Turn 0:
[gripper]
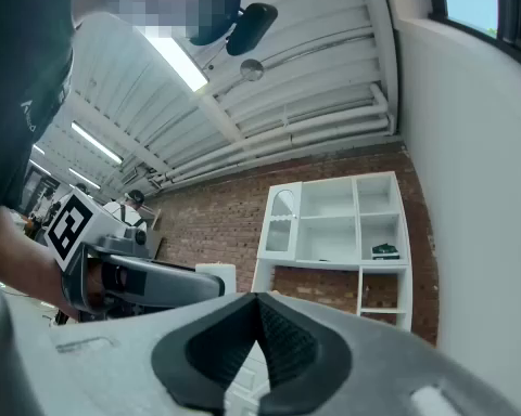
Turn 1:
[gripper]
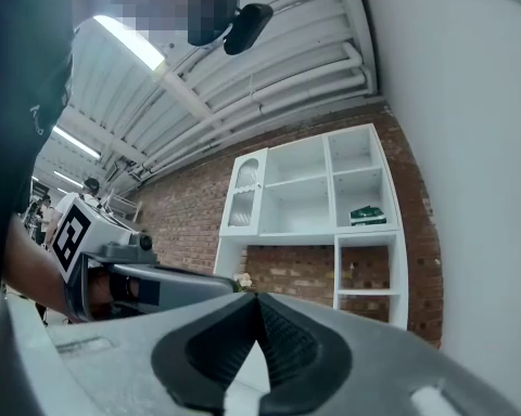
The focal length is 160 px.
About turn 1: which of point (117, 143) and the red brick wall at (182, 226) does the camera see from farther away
point (117, 143)
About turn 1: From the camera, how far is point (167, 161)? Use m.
2.53
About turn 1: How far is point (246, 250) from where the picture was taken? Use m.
1.35
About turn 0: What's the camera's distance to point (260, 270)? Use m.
1.26
